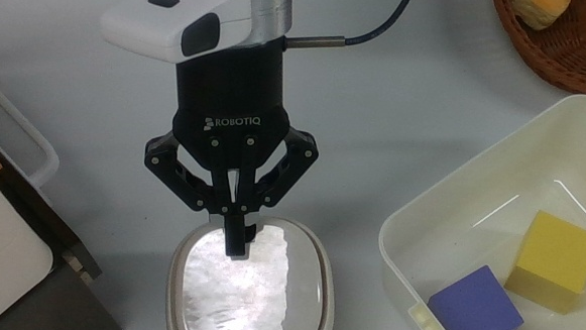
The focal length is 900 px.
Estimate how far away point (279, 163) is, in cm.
68.3
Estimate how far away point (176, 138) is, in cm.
64.6
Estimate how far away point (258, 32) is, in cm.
58.8
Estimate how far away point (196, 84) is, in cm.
60.9
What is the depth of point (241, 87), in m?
0.61
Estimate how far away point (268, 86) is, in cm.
61.8
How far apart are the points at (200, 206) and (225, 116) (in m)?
0.09
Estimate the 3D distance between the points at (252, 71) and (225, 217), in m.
0.13
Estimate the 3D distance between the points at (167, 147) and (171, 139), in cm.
0.7
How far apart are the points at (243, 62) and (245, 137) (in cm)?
6.7
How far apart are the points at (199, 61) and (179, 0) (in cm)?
5.3
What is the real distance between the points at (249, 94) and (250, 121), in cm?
4.0
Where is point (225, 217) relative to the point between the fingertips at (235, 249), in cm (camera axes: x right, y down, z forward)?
-0.5, -2.7, -2.2
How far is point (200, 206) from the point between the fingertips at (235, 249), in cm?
5.6
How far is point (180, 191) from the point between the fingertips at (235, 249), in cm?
7.4
